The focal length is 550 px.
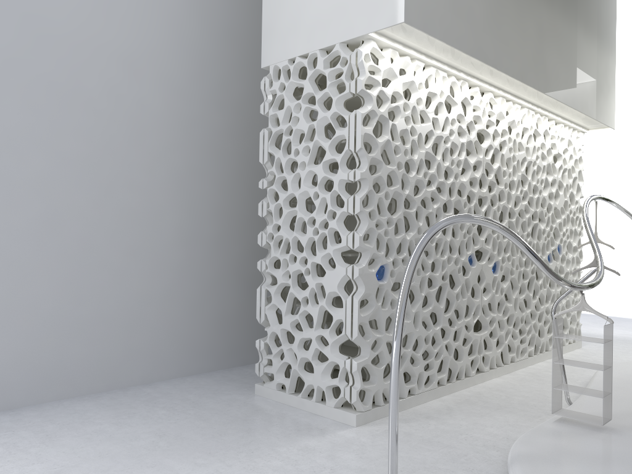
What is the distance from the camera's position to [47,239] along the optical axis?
4817 mm

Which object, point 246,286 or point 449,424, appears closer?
point 449,424

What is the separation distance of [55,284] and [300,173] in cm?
239

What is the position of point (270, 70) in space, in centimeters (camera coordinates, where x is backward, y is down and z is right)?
(-514, -157, -43)

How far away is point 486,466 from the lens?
362 cm

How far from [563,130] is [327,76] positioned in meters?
4.26

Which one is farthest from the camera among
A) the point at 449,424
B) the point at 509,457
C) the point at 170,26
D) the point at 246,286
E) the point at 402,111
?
the point at 246,286

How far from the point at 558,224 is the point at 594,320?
182 inches

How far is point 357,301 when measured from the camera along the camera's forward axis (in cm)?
434

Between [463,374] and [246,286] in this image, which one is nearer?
[463,374]

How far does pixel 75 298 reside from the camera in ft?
16.4

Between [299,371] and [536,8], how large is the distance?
14.6 feet

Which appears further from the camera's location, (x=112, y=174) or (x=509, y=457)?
(x=112, y=174)

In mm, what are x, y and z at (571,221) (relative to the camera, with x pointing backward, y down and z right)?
(-7705, -222, 3601)

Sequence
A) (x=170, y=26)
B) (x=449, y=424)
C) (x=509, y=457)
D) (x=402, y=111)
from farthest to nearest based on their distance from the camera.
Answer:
(x=170, y=26)
(x=402, y=111)
(x=449, y=424)
(x=509, y=457)

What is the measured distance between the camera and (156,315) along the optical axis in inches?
220

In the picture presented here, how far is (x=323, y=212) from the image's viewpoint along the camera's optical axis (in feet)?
15.4

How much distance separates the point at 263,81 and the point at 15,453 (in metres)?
3.65

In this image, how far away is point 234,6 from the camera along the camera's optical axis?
20.5ft

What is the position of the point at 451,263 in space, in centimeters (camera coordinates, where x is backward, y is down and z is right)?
(-535, 26, 132)

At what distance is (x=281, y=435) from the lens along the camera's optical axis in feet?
13.5

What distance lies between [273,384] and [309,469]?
5.10ft

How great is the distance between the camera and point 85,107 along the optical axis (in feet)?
16.6
